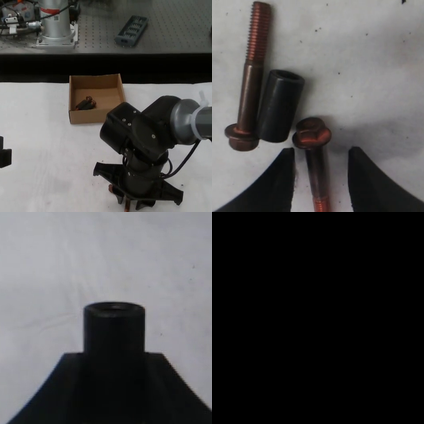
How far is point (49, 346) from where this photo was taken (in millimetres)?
319

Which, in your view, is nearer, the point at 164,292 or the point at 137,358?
the point at 137,358

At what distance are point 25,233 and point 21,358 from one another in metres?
0.118

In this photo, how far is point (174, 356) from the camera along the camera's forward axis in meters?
0.333

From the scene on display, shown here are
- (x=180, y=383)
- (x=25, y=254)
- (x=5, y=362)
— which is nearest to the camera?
(x=180, y=383)

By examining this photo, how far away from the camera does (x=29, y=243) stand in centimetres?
35.3

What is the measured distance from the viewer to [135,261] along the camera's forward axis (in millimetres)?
364

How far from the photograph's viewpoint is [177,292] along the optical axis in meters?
0.357

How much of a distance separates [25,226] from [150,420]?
0.292 meters

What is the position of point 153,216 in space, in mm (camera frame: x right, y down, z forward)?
(48, -103, 389)

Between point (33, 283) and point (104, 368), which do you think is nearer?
point (104, 368)

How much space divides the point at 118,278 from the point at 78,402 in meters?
0.257

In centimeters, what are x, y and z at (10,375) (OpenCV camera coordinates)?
(-7.3, 4.4, 30.6)

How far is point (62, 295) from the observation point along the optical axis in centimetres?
33.8

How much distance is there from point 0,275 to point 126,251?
11.7cm

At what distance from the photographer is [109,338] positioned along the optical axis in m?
0.108

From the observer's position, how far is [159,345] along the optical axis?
335 mm

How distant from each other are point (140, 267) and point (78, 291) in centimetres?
6.5

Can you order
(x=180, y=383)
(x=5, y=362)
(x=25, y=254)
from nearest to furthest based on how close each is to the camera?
(x=180, y=383), (x=5, y=362), (x=25, y=254)

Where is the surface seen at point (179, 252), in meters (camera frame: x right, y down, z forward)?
(0.071, -0.063, 0.375)

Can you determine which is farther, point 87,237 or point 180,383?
point 87,237

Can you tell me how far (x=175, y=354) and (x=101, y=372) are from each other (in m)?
0.232

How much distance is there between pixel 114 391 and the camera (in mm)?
110
